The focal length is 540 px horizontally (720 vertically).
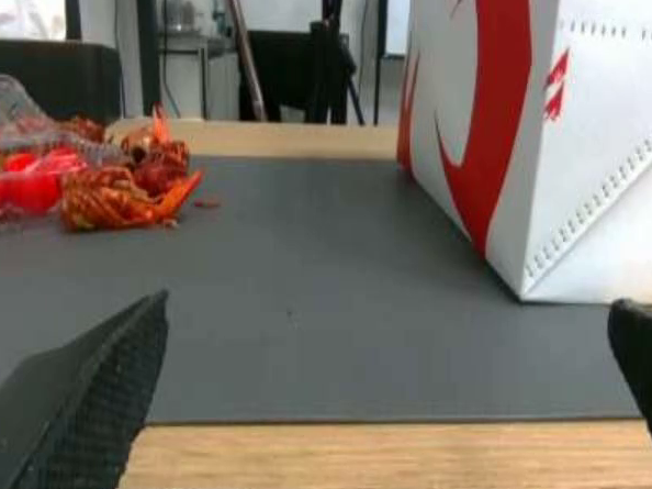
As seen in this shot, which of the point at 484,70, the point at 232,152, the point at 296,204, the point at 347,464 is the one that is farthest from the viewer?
the point at 232,152

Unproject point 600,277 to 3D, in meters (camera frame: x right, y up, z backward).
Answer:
(0.128, -0.012, -0.246)

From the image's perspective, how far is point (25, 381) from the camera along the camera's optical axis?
0.087 meters

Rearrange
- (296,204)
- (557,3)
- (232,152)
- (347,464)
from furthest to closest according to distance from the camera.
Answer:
(232,152) > (296,204) > (557,3) > (347,464)

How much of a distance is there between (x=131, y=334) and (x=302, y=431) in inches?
3.30

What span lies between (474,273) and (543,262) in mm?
55

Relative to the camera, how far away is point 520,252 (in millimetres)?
250

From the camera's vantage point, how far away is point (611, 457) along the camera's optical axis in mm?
167

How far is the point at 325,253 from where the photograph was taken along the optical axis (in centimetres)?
31.9

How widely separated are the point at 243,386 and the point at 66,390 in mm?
114

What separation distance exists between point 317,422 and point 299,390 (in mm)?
17

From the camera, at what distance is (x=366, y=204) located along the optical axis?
415 millimetres

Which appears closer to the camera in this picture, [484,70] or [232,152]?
[484,70]

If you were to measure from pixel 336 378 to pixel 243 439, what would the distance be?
0.046 m

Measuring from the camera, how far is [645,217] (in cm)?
23.4

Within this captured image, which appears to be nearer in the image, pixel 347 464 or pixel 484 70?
pixel 347 464

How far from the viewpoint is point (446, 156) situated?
0.357 metres

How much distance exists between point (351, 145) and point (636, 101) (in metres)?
0.434

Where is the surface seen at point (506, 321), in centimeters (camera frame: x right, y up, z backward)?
(8.4, -2.7, -24.5)

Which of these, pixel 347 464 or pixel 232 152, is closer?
pixel 347 464

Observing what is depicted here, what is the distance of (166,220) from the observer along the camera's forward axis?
35.4 centimetres

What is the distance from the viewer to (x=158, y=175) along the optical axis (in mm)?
374

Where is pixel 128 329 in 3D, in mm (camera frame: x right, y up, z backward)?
(-37, -12, -102)
